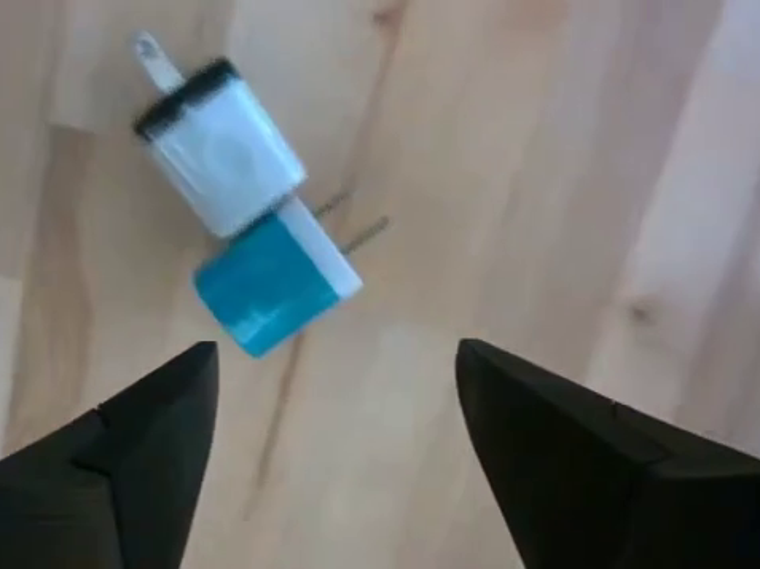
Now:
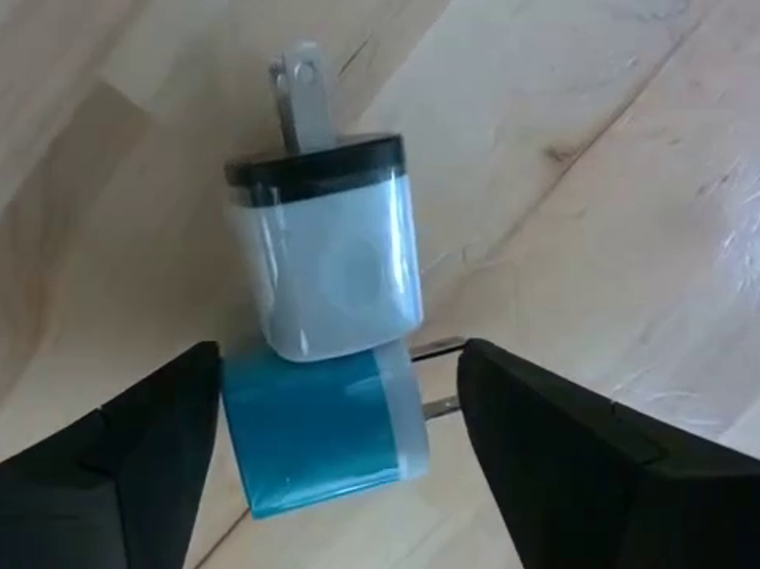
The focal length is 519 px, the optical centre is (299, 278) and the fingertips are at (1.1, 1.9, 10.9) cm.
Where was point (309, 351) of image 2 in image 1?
[232, 226]
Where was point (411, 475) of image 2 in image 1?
[350, 293]
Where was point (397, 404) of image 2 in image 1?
[311, 247]
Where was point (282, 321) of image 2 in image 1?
[207, 211]
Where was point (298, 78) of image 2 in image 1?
[142, 54]
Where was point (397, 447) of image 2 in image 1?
[326, 277]
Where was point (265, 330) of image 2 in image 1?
[202, 225]
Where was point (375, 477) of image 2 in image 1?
[320, 302]
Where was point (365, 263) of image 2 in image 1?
[236, 149]
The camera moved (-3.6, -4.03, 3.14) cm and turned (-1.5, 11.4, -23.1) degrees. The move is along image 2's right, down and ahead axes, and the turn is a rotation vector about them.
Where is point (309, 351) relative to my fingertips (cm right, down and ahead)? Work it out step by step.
In image 1: (232, 226)
Lens distortion: small
With the camera's turn undone = (232, 226) rotated by (1.5, -11.4, 23.1) degrees = (156, 166)
Parallax in y = 166 - 351 = -185 px
Pixels from centre = 166 - 278 = -112 px
Depth = (focal length * move down - pixels from centre * move ahead) / parallax = (519 * (-4.03) - (-112) * 3.14) / (-185) = (-2091.57 - (-351.68)) / (-185) = -1739.89 / (-185) = 9.4 cm
Right of the camera = (x - centre x) * depth / focal length = (309 - 299) * 9.4 / 519 = 0.2 cm
Down from the camera = (y - centre y) * depth / focal length = (351 - 278) * 9.4 / 519 = 1.3 cm
From the fingertips = (right, down, depth) - fingertips = (0.2, 1.3, 9.4) - (1.1, 1.9, 10.9) = (-0.9, -0.6, -1.5) cm
Would the fingertips close on that exact spot? maybe
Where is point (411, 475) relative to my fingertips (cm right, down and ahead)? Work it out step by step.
In image 1: (350, 293)
Lens distortion: small
With the camera's turn undone = (350, 293) rotated by (1.5, -11.4, 23.1) degrees = (242, 278)
Parallax in y = 278 - 475 = -197 px
Pixels from centre = 278 - 278 = 0 px
Depth = (focal length * move down - pixels from centre * move ahead) / parallax = (519 * (-4.03) - 0 * 3.14) / (-197) = (-2091.57 - 0) / (-197) = -2091.57 / (-197) = 10.6 cm
Right of the camera = (x - centre x) * depth / focal length = (411 - 299) * 10.6 / 519 = 2.3 cm
Down from the camera = (y - centre y) * depth / focal length = (475 - 278) * 10.6 / 519 = 4.0 cm
From the fingertips = (right, down, depth) - fingertips = (2.3, 4.0, 10.6) - (1.1, 1.9, 10.9) = (1.2, 2.1, -0.3) cm
Would the fingertips close on that exact spot? no
